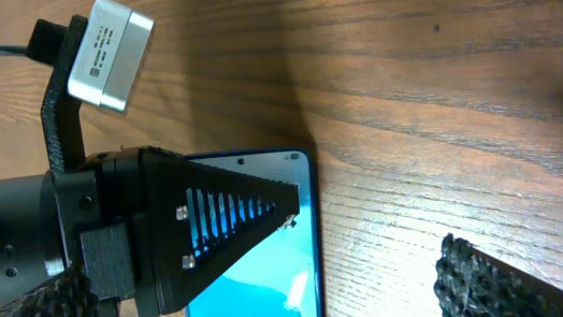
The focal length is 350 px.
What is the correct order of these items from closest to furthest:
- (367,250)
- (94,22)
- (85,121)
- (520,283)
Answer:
(520,283) < (94,22) < (367,250) < (85,121)

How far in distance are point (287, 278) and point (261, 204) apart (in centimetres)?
6.1

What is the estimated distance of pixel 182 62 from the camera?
0.245 m

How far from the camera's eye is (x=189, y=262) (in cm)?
14.3

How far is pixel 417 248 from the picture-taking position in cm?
16.4

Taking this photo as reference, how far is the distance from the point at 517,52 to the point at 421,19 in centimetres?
3.7

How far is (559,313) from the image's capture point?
0.065 m

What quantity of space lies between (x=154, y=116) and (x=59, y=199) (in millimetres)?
165

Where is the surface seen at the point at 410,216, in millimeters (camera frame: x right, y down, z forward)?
(59, 26, 164)

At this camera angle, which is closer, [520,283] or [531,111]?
[520,283]

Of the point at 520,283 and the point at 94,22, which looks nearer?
the point at 520,283

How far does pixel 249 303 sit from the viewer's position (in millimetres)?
211

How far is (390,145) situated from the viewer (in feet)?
0.539

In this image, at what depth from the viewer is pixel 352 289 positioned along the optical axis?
7.41 inches

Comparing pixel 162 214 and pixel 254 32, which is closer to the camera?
pixel 162 214

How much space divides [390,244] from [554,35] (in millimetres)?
103

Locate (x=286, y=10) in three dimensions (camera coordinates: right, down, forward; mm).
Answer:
(2, -79, 186)

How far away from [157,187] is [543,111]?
0.143m

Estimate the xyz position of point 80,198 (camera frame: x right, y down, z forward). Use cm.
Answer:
(-7.4, 1.5, 12.2)

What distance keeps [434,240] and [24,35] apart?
53.1 centimetres

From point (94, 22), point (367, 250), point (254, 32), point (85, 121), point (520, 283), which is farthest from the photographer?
point (85, 121)

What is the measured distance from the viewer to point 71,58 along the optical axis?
0.130 m

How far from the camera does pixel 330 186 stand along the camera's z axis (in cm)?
18.7
